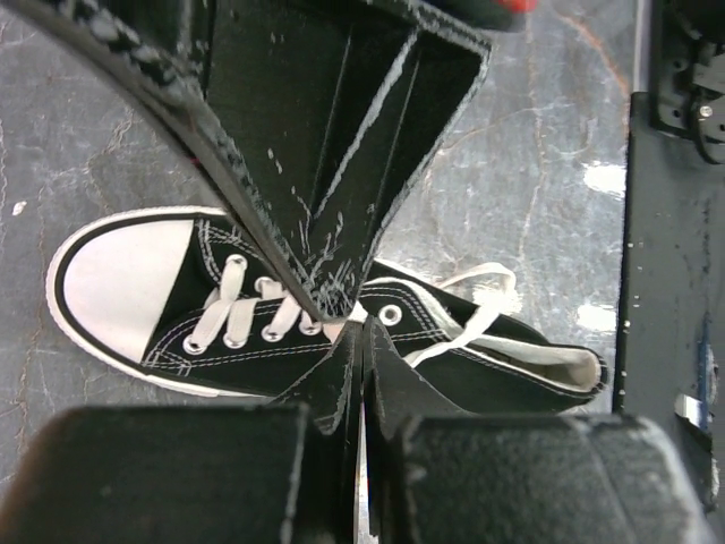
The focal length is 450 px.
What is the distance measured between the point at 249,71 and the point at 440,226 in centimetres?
21.1

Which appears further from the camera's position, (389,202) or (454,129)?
(454,129)

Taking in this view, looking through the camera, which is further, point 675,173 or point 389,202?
point 675,173

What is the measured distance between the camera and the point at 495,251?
0.906ft

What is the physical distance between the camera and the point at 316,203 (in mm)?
94

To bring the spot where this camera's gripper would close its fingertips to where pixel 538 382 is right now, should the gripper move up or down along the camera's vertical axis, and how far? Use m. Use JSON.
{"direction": "down", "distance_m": 0.031}

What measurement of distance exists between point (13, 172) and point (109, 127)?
52 millimetres

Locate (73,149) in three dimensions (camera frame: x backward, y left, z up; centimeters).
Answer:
(-23.3, 15.7, 6.6)

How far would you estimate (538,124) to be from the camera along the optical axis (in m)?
0.299

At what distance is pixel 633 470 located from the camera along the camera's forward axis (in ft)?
0.102

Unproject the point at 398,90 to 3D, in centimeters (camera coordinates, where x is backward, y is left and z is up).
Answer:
(-9.1, -0.6, 3.8)

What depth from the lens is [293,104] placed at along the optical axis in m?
0.079

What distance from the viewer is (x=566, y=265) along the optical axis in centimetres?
28.6

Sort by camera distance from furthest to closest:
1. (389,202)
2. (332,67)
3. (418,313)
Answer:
(418,313) > (389,202) > (332,67)

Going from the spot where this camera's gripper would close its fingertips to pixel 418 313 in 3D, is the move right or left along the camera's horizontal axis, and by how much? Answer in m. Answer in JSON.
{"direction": "right", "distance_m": 0.023}

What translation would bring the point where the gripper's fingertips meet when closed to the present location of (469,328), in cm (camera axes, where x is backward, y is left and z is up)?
(-5.8, -4.9, -0.7)

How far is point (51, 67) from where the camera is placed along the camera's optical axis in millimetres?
237

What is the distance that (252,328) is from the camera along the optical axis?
19.0cm

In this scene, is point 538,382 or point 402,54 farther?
point 538,382

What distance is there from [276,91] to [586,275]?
0.266m

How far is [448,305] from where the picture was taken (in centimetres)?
21.4

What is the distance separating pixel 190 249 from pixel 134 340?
45mm

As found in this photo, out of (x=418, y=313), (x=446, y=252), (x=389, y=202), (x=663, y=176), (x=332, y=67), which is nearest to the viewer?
(x=332, y=67)

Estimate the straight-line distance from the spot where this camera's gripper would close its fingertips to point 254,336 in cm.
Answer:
6.5

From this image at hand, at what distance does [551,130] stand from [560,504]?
313 millimetres

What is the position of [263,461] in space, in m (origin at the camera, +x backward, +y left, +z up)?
(-0.031, 0.007, -0.013)

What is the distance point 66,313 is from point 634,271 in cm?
32.6
